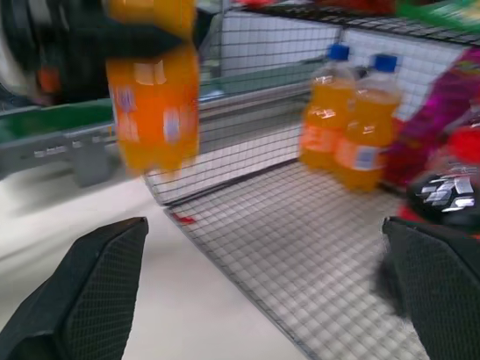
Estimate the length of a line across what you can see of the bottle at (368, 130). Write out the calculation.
Real span ≈ 15.6 cm
Endpoints: (351, 188), (392, 56)
Apparent span = √((392 - 351)² + (188 - 56)²) = 138 px
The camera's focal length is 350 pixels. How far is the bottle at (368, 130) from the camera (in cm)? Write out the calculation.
Distance = focal length × real span / apparent span = 350 × 15.6 / 138 = 39.6 cm
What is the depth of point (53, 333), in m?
0.055
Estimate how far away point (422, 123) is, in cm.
44.6
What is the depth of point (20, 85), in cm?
19.4
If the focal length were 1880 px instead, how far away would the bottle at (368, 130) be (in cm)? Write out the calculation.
Distance = focal length × real span / apparent span = 1880 × 15.6 / 138 = 212.5 cm
